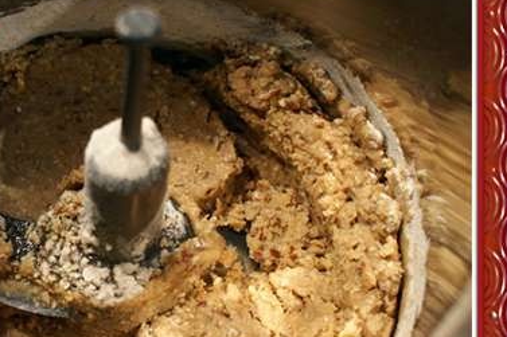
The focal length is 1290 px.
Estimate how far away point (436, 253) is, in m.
0.509
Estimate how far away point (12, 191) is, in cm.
53.1
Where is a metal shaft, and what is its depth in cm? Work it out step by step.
Position in the image: (136, 67)
Opposite edges: (131, 149), (140, 8)
Apparent size = sqrt((140 - 131)**2 + (149 - 8)**2) = 141 px
Actual size ~ 4.5 cm
Distance from the camera = focal length * actual size / apparent size = 1290 * 4.5 / 141 = 41.2 cm
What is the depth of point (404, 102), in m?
0.525
